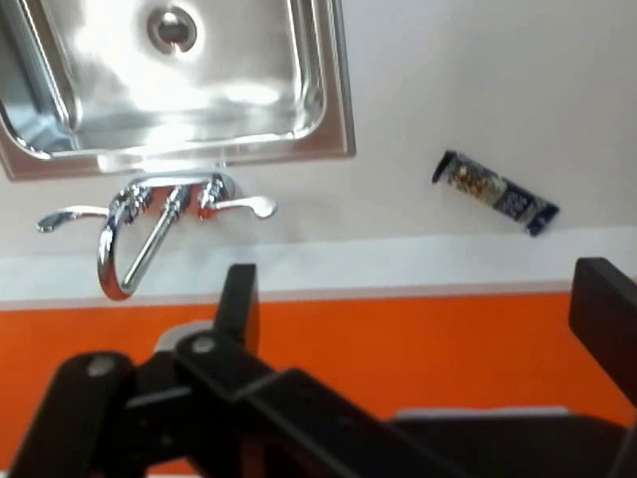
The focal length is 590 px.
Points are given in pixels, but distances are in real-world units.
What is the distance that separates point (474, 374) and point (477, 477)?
0.562 m

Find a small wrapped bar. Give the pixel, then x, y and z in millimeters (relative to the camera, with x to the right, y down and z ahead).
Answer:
(495,192), at (223, -59, 743)

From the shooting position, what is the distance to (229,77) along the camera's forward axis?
80.2 cm

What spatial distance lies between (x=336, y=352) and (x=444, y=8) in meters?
0.394

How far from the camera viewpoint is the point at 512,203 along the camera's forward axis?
0.751 m

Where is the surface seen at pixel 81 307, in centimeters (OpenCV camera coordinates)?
(-31.7, 9.1, 77.7)

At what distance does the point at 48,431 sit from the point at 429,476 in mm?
59

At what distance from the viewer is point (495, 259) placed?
29.05 inches

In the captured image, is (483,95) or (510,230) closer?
(483,95)

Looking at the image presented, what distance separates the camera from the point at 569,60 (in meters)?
0.647

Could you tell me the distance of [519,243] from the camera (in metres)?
0.758

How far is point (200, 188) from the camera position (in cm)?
76.4

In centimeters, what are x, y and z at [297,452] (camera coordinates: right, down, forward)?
(-0.3, 3.1, 8.5)

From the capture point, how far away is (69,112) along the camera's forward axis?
82.6 cm

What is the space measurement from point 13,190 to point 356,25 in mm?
524

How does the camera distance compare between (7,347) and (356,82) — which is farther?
(7,347)

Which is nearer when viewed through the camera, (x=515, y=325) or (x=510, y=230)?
(x=515, y=325)

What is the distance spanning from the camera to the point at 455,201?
0.761m
